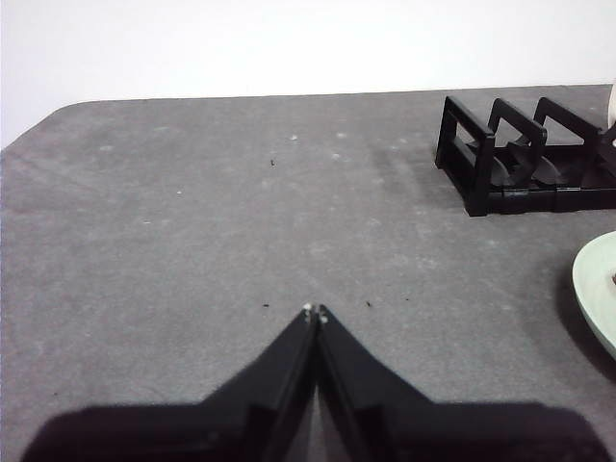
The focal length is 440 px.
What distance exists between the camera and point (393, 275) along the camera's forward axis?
34.1cm

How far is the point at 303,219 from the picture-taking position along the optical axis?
413mm

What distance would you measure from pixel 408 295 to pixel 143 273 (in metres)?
0.21

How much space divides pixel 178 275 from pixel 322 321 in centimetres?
25.2

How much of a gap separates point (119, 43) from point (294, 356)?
750 mm

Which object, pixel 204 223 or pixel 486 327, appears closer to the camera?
pixel 486 327

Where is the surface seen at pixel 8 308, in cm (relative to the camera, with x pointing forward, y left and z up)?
(31.5, 22.1, -5.5)

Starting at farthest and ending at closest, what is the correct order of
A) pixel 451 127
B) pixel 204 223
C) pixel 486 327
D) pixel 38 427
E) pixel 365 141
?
pixel 365 141 > pixel 451 127 > pixel 204 223 > pixel 486 327 > pixel 38 427

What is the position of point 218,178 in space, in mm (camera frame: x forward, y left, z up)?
(488, 109, 59)

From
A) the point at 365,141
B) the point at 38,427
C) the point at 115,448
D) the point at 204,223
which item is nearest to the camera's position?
the point at 115,448

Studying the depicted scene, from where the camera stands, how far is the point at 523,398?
24.7cm

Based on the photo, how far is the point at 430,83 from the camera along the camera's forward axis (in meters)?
0.78

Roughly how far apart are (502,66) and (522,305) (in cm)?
61.1

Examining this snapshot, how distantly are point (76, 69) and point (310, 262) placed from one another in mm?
594

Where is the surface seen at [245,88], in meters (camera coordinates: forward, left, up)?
(0.754, 0.119, 0.247)

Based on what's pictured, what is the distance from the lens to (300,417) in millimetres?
102

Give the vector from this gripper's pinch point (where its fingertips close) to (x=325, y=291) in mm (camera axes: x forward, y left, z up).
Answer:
(194, -8, -18)

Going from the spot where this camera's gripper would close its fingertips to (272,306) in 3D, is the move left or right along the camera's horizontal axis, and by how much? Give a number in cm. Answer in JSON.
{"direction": "left", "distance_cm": 3.0}

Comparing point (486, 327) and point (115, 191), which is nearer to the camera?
point (486, 327)

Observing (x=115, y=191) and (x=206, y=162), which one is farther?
(x=206, y=162)

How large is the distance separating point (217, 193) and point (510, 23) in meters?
0.60

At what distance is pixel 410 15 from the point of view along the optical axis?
72.1 centimetres

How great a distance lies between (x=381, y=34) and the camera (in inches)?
28.79

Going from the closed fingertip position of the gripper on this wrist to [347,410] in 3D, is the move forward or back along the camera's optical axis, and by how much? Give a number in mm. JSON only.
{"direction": "back", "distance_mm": 55}

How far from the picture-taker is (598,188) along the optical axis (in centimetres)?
41.3

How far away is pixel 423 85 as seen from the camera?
2.575ft

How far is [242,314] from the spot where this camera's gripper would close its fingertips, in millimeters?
185
